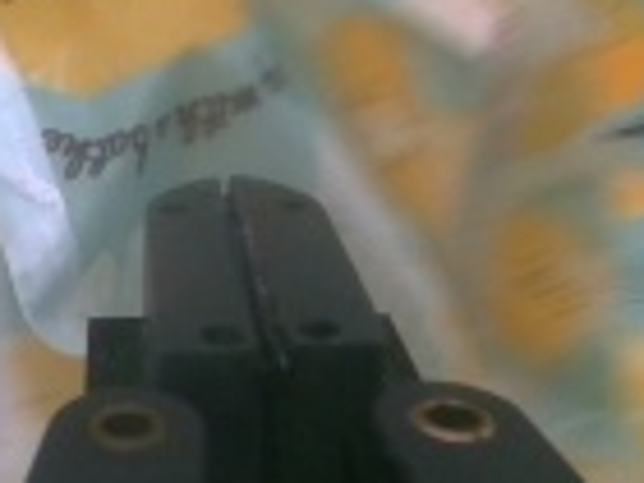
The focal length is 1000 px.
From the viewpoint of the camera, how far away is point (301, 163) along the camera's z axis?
0.108m

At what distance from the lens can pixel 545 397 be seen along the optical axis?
0.195 m

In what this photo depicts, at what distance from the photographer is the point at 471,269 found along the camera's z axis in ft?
0.692

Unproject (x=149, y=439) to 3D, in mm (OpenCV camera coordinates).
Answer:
(-12, 14, 69)

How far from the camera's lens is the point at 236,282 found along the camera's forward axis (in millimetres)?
88

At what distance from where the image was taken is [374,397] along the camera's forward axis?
76 mm

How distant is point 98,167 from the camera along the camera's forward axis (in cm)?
10.5

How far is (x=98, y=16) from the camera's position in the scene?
0.110 meters

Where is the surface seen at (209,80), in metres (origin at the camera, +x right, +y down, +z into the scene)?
(-0.012, -0.017, 0.108)

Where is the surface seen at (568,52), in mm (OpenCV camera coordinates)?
(57, -45, 250)

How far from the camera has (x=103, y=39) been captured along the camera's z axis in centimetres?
10.9

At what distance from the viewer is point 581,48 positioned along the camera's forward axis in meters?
0.251
